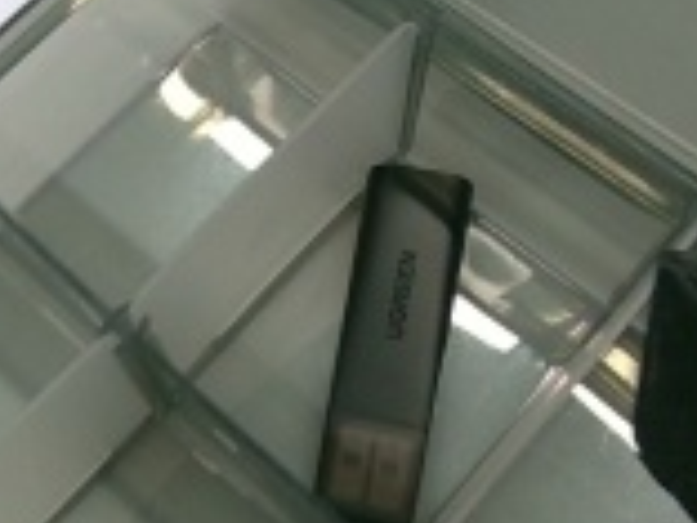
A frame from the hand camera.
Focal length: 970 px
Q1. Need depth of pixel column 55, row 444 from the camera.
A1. Approximately 13.4 centimetres

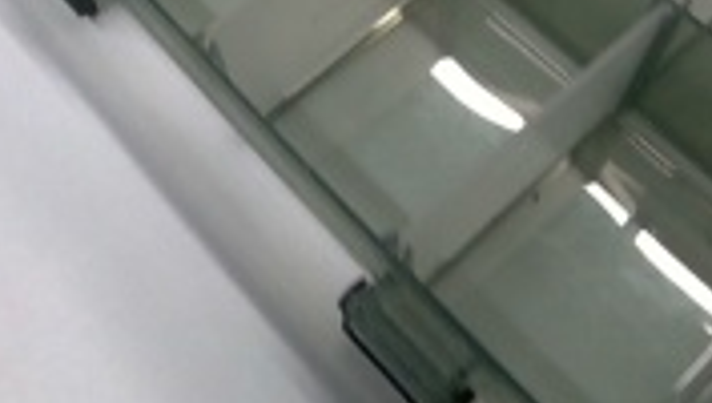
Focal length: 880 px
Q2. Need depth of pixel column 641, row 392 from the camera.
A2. Approximately 16.6 centimetres

